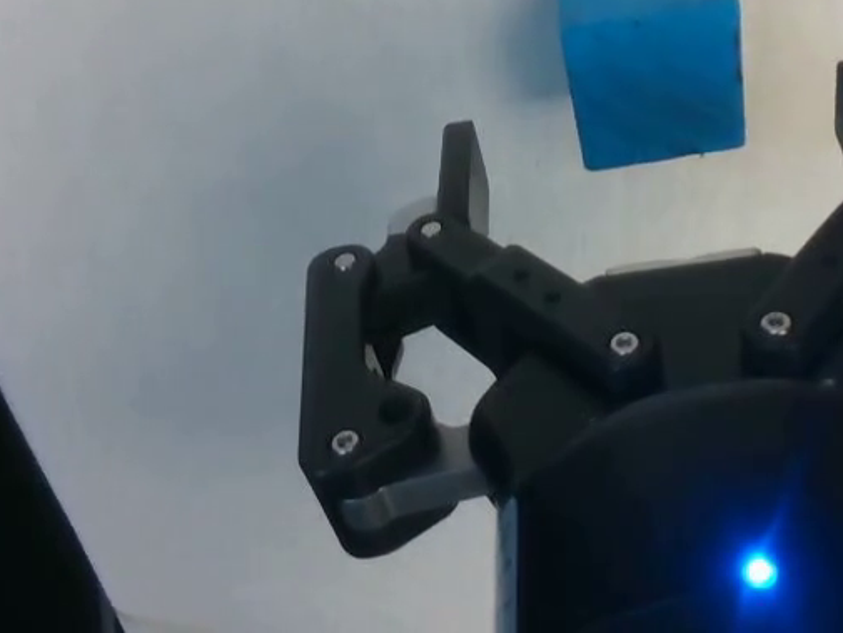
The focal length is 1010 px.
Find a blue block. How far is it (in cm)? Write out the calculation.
Location: (650, 47)
Endpoints: (564, 63), (739, 35)
Span in the image = √((739 − 564)² + (63 − 35)²) = 177 px
Physical span ≈ 4.8 cm
Depth = focal length × physical span / span in the image = 1010 × 4.8 / 177 = 27.4 cm
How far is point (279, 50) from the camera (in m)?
0.34
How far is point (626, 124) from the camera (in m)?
0.30
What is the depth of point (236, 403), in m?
0.44
